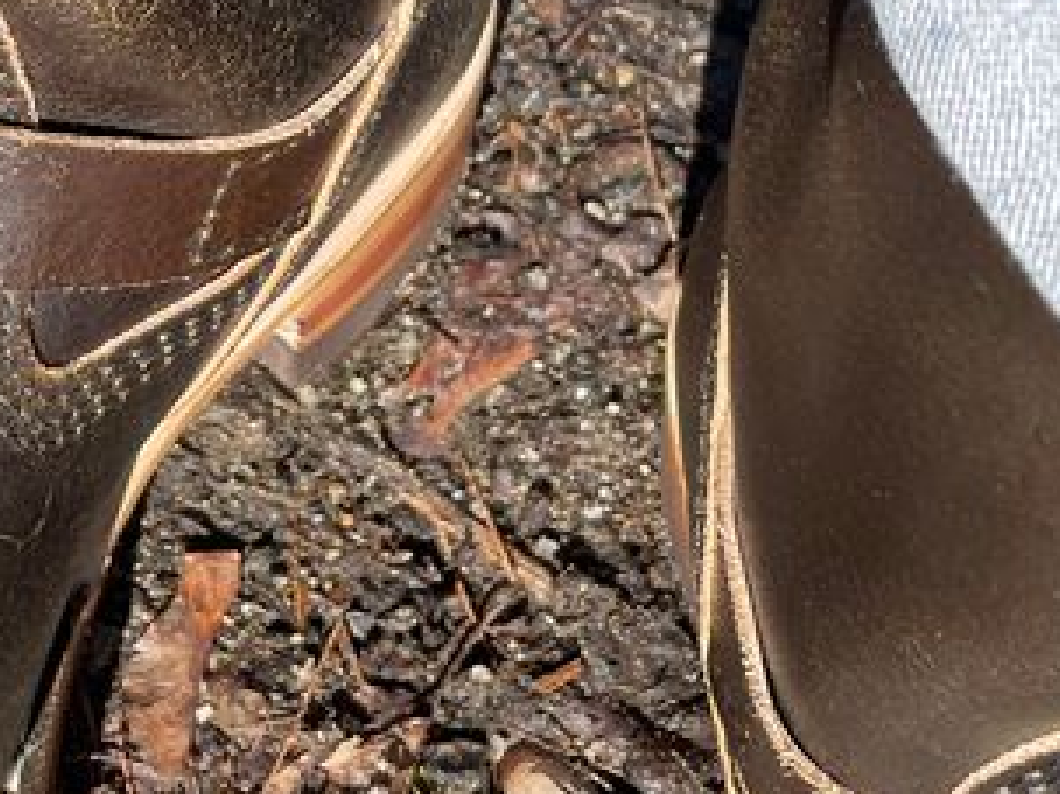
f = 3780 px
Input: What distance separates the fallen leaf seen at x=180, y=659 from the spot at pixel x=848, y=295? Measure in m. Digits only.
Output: 0.227
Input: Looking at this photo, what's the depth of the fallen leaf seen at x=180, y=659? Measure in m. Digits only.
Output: 0.785
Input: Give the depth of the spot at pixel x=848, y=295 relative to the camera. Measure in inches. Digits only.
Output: 23.8
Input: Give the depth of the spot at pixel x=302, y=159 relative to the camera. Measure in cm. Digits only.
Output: 70.0
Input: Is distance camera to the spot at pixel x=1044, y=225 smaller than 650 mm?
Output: Yes
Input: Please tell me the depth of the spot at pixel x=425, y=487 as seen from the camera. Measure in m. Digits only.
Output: 0.803
